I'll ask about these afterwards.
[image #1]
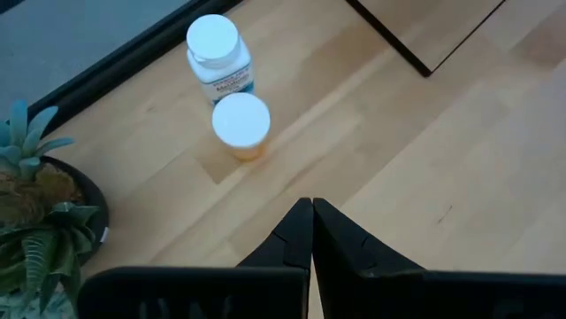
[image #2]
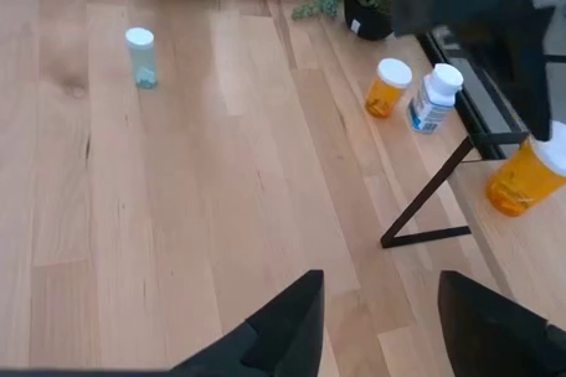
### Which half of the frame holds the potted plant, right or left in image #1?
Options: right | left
left

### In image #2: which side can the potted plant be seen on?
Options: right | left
right

